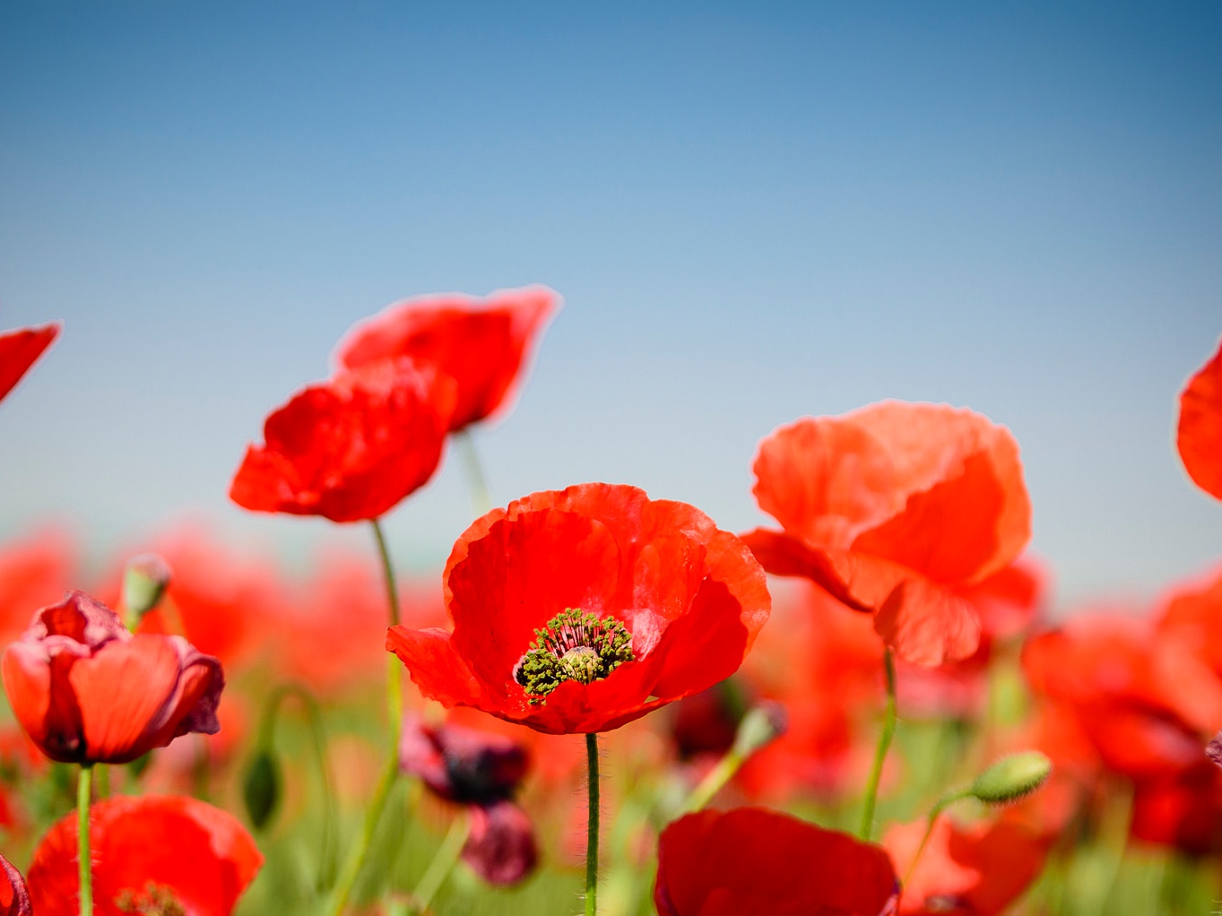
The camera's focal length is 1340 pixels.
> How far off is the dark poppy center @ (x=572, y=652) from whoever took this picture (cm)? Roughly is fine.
26
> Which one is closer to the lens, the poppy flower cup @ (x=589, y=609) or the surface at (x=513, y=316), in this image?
poppy flower cup @ (x=589, y=609)
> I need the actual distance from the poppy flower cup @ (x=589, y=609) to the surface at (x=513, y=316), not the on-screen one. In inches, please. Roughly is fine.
5
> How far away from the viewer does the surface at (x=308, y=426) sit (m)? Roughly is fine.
0.29
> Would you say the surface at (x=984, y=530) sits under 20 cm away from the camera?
no
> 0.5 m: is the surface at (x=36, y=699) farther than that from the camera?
no
